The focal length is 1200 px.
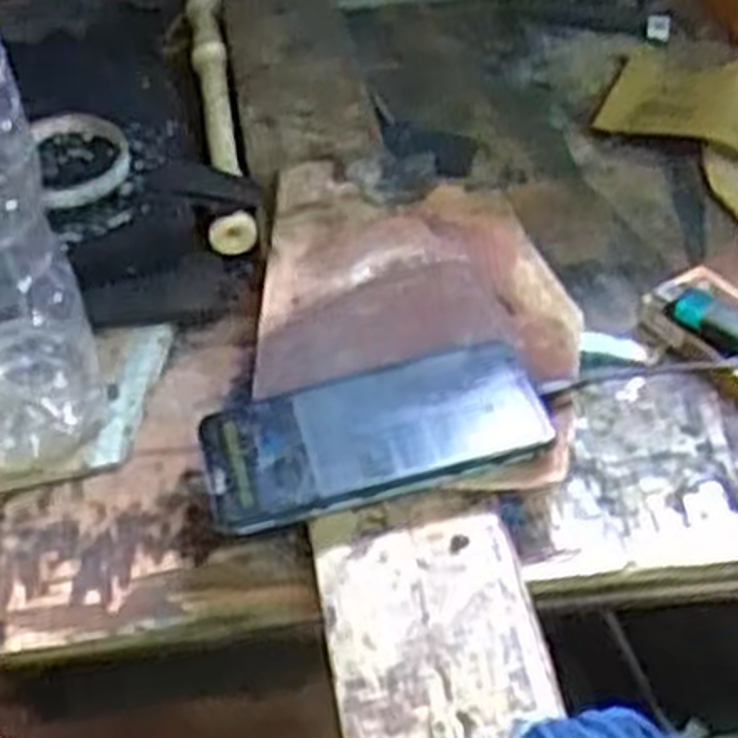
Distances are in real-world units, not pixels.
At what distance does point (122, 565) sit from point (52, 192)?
0.270 m

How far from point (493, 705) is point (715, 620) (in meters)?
0.884

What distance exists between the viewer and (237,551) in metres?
0.612

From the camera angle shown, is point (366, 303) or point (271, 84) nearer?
point (366, 303)

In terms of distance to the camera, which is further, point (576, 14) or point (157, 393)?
point (576, 14)

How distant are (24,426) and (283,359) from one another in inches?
5.71

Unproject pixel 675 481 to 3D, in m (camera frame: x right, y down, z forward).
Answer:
(0.160, 0.058, 0.640)

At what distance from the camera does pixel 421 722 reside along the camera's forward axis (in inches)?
20.79

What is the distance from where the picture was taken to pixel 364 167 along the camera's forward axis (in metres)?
0.753

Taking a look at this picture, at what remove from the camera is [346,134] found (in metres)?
0.797

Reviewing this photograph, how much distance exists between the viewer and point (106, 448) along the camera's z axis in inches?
26.14

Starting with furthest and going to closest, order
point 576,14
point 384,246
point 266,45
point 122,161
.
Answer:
1. point 576,14
2. point 266,45
3. point 122,161
4. point 384,246

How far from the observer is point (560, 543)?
2.019ft

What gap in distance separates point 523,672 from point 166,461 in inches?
8.93

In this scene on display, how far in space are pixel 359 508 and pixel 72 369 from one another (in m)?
0.191

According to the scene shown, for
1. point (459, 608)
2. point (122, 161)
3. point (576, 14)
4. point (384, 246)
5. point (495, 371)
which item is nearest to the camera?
point (459, 608)

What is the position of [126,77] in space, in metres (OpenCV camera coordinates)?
(-0.173, -0.207, 0.842)

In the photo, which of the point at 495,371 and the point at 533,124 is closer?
the point at 495,371

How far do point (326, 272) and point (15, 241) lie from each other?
0.192m

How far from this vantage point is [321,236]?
71.5 centimetres

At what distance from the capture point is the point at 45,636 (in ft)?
1.932

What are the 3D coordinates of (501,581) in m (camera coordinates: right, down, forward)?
(0.062, 0.098, 0.571)

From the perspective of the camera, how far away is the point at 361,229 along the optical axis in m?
0.718
